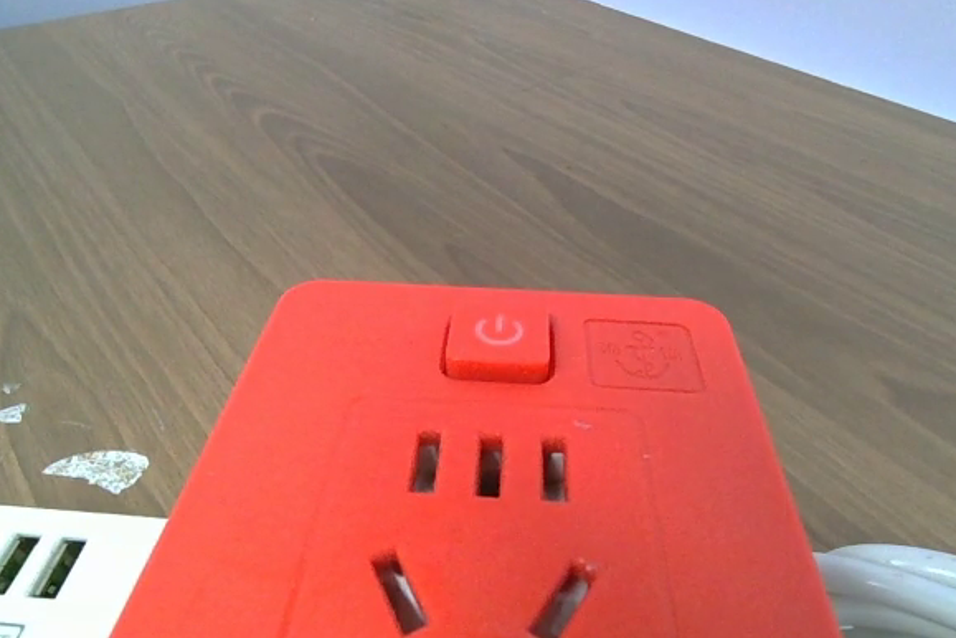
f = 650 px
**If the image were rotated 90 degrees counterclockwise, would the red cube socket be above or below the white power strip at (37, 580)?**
Above.

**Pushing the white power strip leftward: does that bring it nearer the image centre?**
No.

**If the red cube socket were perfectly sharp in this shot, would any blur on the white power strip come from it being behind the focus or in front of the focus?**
Behind the focus.

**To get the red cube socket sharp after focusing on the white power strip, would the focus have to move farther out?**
No.

